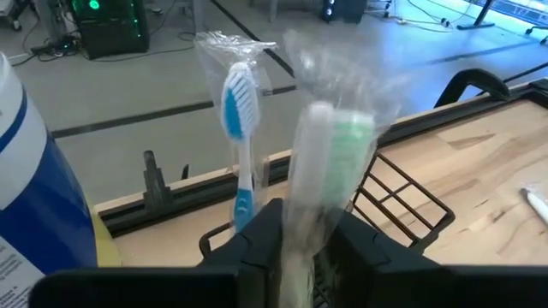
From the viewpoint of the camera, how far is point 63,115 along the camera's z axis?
1.753 m

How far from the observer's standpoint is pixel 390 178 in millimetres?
347

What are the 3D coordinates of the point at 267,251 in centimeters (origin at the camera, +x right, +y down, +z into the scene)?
(-0.2, 2.2, 6.3)

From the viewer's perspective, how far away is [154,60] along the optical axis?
7.796ft

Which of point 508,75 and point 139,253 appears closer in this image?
point 139,253

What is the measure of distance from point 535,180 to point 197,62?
2.437 metres

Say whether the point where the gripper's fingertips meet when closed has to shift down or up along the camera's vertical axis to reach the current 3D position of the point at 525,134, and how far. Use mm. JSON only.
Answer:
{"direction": "up", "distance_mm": 55}

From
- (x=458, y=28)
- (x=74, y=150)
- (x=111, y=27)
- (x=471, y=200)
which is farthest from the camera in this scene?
(x=458, y=28)

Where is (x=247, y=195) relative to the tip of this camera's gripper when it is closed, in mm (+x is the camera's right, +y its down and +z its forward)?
(-24, 1, 33)

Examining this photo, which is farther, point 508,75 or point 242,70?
point 508,75

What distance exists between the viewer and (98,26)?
2192 mm

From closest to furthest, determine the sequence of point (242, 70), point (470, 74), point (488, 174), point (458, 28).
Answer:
point (242, 70)
point (488, 174)
point (470, 74)
point (458, 28)

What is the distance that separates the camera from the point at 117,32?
2273 mm

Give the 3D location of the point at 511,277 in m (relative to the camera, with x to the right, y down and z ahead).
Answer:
(0.030, 0.016, 0.035)

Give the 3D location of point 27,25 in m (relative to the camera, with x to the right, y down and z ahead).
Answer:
(-2.363, -1.253, 2.618)

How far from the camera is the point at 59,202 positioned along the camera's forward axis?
0.118 metres

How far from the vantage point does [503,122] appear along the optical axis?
47.2 centimetres

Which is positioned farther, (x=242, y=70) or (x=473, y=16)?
(x=473, y=16)

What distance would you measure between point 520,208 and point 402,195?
14.8 centimetres

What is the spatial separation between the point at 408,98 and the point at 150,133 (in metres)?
1.893

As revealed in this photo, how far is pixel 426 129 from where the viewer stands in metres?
0.427

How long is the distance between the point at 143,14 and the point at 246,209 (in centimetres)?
268.0

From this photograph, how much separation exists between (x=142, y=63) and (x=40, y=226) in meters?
2.575

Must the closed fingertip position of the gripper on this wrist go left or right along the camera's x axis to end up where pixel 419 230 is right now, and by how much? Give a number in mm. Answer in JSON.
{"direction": "right", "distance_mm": 144}

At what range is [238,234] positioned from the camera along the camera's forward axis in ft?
0.236

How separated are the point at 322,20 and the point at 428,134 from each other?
336.6 centimetres

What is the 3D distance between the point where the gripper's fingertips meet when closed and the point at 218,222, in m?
0.184
